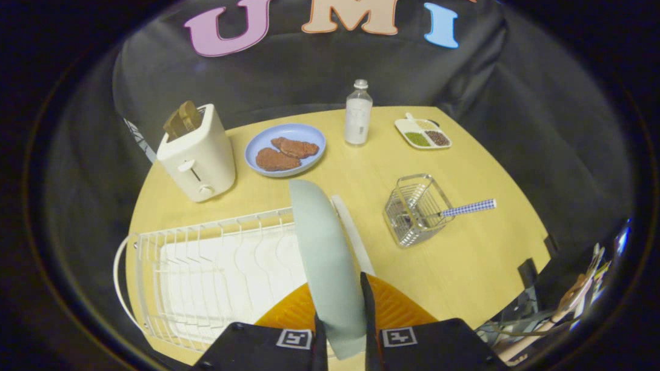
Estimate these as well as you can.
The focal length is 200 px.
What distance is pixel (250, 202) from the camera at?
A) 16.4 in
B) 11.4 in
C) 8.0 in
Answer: A
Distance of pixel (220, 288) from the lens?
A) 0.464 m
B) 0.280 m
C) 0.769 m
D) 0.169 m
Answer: B
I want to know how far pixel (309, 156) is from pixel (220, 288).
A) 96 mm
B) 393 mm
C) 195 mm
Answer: B
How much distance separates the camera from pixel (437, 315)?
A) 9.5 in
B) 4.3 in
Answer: A
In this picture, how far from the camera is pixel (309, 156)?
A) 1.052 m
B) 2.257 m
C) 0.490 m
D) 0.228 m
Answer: C
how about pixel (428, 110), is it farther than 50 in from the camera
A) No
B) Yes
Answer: A
